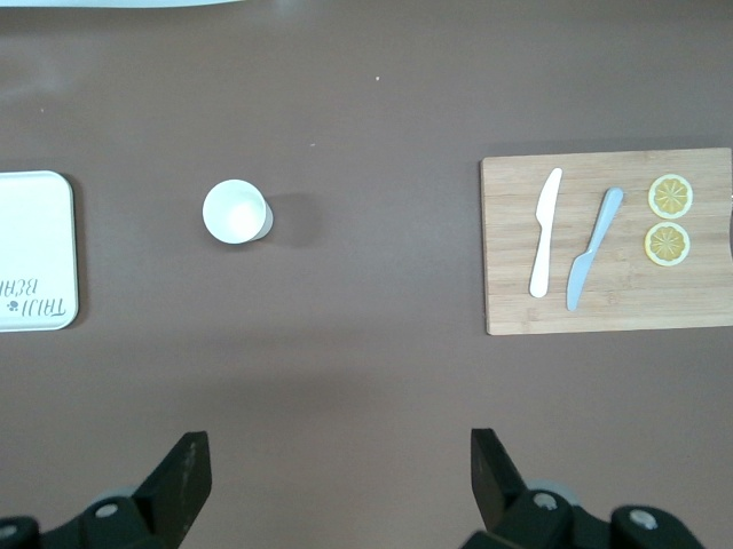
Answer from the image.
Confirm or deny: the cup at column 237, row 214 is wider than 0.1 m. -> nope
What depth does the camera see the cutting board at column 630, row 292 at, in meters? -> roughly 0.587 m
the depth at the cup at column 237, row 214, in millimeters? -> roughly 561 mm
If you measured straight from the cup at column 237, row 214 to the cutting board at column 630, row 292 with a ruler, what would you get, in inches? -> roughly 20.7 in
